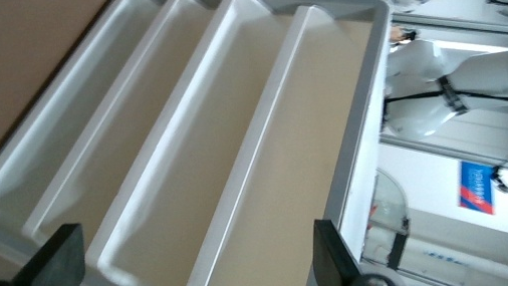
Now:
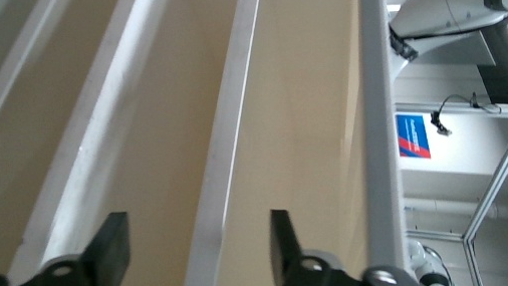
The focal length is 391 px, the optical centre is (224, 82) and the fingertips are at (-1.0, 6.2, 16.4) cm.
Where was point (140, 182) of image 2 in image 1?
[190, 172]
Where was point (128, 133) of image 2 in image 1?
[187, 139]
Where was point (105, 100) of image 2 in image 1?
[177, 116]
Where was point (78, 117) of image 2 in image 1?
[159, 125]
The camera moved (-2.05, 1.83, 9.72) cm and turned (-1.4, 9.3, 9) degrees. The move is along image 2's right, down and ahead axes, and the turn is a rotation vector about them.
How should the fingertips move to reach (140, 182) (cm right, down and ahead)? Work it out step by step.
In image 1: (190, 172)
Lens distortion: small
With the camera's turn undone = (190, 172) rotated by (1.4, -9.3, -9) degrees = (139, 173)
Parallax in y = 173 − 182 = -9 px, too small to triangulate
Estimated depth ≈ 19.9 cm
Right of the camera = (x − centre x) × depth / focal length = (140 − 224) × 19.9 / 391 = -4.3 cm
Down from the camera = (y − centre y) × depth / focal length = (182 − 82) × 19.9 / 391 = 5.1 cm
From the fingertips = (right, down, depth) − fingertips = (-4.3, 5.1, 19.9) − (-1.0, 6.2, 16.4) = (-3.3, -1.1, 3.5) cm
Is that point where the fingertips would close? no
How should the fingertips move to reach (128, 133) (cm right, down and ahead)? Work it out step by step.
In image 1: (187, 139)
Lens distortion: small
With the camera's turn undone = (187, 139) rotated by (1.4, -9.3, -9) degrees = (131, 141)
Parallax in y = 141 − 133 = 8 px, too small to triangulate
Estimated depth ≈ 20.0 cm
Right of the camera = (x − centre x) × depth / focal length = (128 − 224) × 20.0 / 391 = -4.9 cm
Down from the camera = (y − centre y) × depth / focal length = (133 − 82) × 20.0 / 391 = 2.6 cm
From the fingertips = (right, down, depth) − fingertips = (-4.9, 2.6, 20.0) − (-1.0, 6.2, 16.4) = (-3.9, -3.6, 3.6) cm
Is that point where the fingertips would close? no
